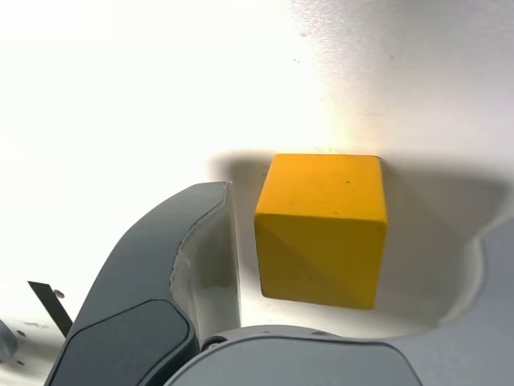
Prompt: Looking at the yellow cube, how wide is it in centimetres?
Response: around 3.7 centimetres

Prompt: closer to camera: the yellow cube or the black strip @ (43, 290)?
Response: the yellow cube

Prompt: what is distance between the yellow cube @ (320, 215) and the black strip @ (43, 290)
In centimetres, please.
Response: around 23.4 centimetres

